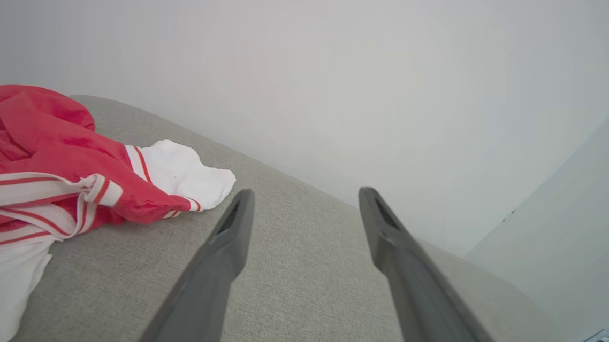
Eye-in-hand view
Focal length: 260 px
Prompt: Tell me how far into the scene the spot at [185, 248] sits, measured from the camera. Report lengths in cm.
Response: The camera is 25.5 centimetres from the spot at [185, 248].

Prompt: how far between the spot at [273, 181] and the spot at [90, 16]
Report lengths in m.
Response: About 0.482 metres apart.

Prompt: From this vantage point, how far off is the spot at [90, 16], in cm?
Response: Estimated at 47.3 centimetres.

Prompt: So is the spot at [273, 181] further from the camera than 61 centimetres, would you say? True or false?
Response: false

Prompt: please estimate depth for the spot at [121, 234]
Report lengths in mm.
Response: The depth is 238 millimetres.

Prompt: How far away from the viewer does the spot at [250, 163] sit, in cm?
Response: Looks like 43.8 centimetres.

